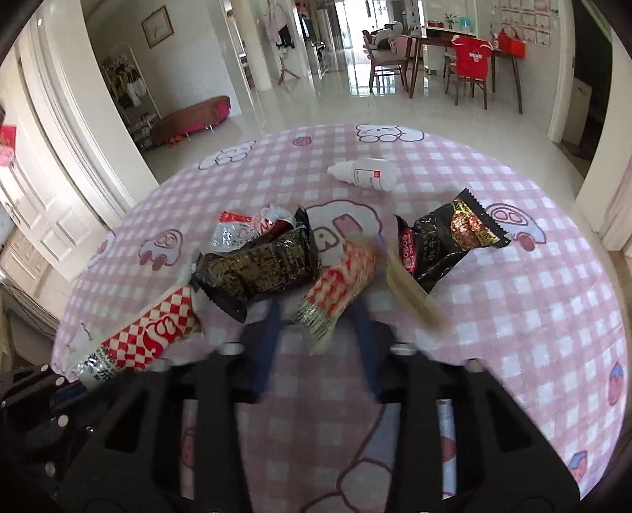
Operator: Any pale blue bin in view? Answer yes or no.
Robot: No
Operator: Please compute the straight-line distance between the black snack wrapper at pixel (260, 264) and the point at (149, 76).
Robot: 3.718m
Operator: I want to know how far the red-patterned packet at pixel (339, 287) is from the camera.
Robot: 0.117m
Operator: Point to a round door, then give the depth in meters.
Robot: Not in this picture
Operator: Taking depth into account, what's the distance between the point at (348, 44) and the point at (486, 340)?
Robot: 5.478m
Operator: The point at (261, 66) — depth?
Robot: 3.002m
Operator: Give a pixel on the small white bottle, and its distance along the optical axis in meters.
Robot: (367, 173), 0.175m
